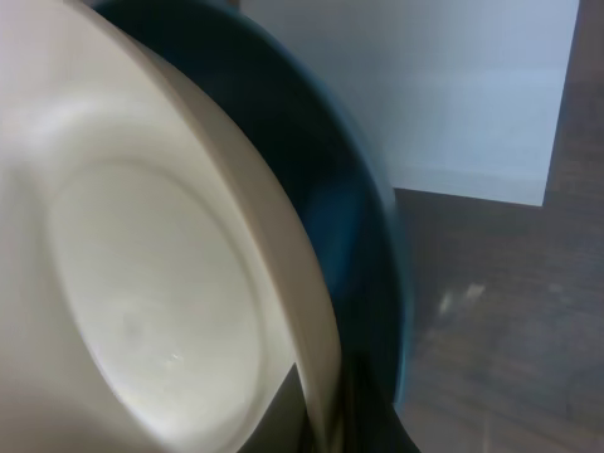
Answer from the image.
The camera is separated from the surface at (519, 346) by 5.7 inches.
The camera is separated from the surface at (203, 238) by 4.9 inches.
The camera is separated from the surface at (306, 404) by 2.8 inches.
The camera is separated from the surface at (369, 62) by 5.9 inches.
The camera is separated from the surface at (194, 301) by 5.1 inches.
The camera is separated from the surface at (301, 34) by 6.4 inches.
